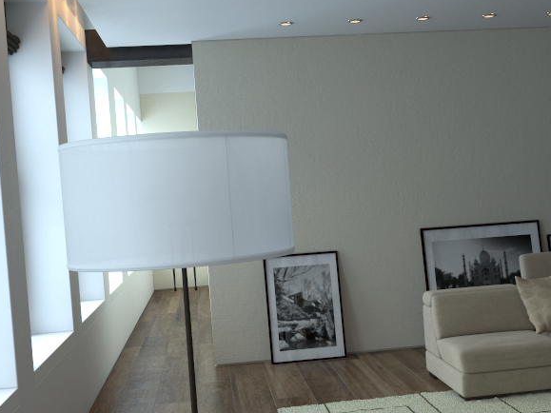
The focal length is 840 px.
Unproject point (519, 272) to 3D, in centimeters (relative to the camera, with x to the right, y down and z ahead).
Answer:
(234, 63, 797)

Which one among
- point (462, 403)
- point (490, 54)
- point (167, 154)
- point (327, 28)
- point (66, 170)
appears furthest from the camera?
point (490, 54)

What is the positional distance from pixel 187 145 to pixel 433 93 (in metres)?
6.00

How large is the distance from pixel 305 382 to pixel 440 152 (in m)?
2.61

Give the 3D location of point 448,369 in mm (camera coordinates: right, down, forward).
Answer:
(1268, 1195, 6092)

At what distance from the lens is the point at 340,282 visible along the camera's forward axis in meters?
7.92

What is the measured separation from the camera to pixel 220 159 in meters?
2.34

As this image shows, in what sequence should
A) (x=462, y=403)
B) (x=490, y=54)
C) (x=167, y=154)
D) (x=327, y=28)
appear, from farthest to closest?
(x=490, y=54), (x=327, y=28), (x=462, y=403), (x=167, y=154)

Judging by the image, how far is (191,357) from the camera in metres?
2.65

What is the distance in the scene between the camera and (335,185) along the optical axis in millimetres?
7911

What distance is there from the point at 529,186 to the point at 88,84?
431cm

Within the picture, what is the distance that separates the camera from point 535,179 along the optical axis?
8.08m

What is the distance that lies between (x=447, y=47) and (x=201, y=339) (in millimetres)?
4139

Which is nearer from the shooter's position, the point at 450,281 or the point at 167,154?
the point at 167,154

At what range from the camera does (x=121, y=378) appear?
7.62m

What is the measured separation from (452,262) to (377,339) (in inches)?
40.4

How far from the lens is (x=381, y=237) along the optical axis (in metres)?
7.95

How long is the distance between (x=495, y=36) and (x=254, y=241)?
629 centimetres

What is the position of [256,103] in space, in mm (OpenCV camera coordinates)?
(-173, -952, 7843)

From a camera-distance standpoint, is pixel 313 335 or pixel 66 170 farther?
pixel 313 335

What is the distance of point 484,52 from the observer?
8.03 meters

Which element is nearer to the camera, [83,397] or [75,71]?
[83,397]

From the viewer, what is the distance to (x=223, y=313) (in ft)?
25.7
